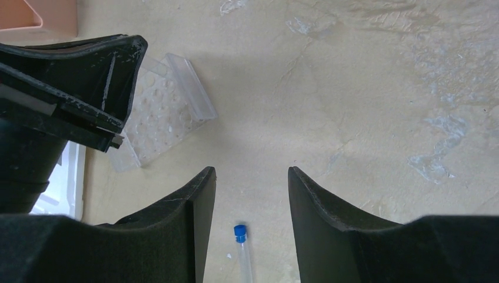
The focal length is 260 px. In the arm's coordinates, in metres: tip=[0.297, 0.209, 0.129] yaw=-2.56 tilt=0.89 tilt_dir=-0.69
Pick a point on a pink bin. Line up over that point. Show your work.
Pink bin: pixel (50, 20)
Where the gripper would land: (292, 153)
Gap right in the image ≈ -0.285 m
Gap up in the image ≈ 0.156 m
Image right, in the arm's axes = (cos(yaw), sin(yaw)) = (cos(-2.56), sin(-2.56)) = (-0.836, -0.549)
Image up, in the arm's axes = (-sin(yaw), cos(yaw)) = (0.549, -0.836)
Move = gap right * image right + gap up * image up = -0.285 * (-0.836, -0.549) + 0.156 * (0.549, -0.836) = (0.324, 0.026) m
Goal = tip + move = (0.297, 0.209) + (0.324, 0.026) = (0.621, 0.235) m
Length of the move = sqrt(0.324^2 + 0.026^2) = 0.325 m
Lined up to begin with (within 0.02 m)? 0.325 >= 0.02, so no
